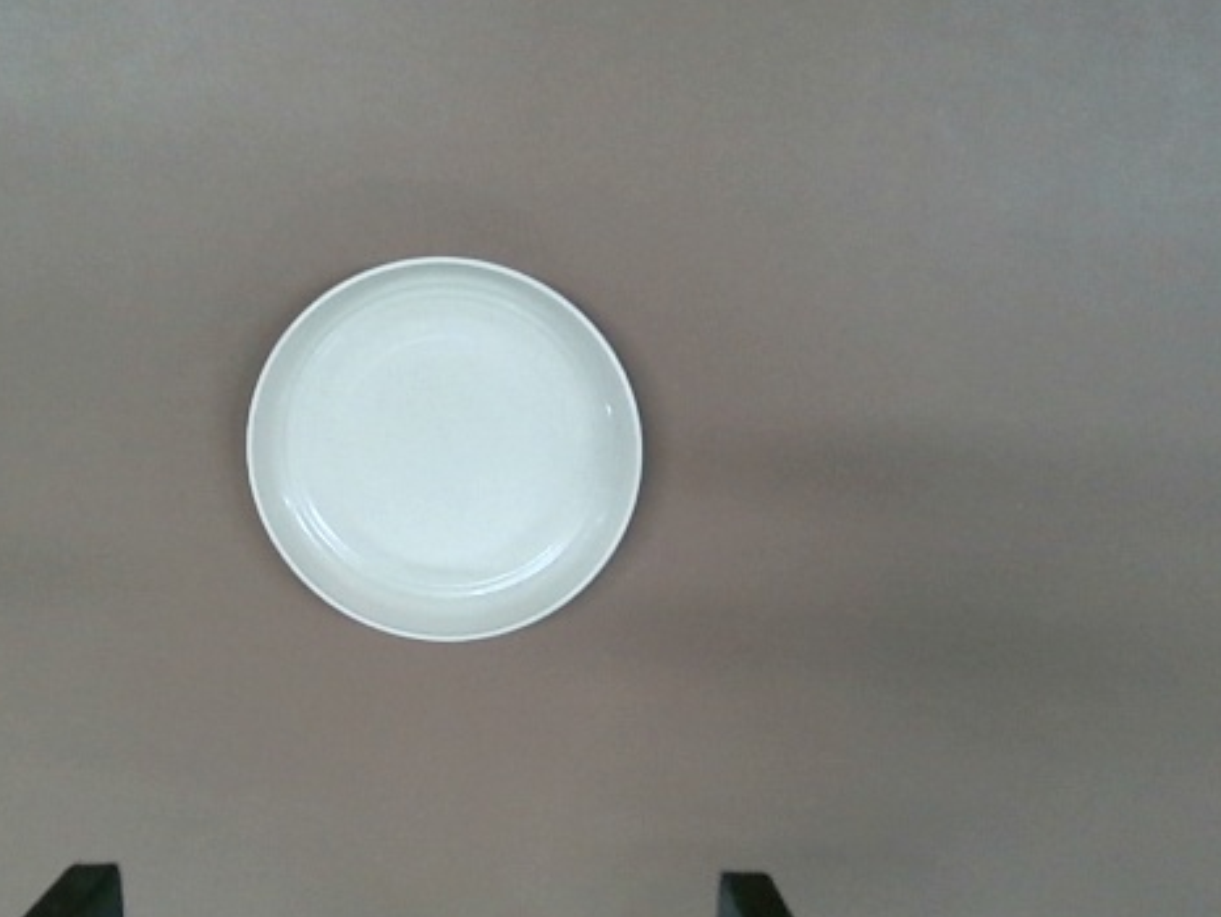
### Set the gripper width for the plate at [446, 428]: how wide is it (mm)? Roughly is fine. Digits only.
198

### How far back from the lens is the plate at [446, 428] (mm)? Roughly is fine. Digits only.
527

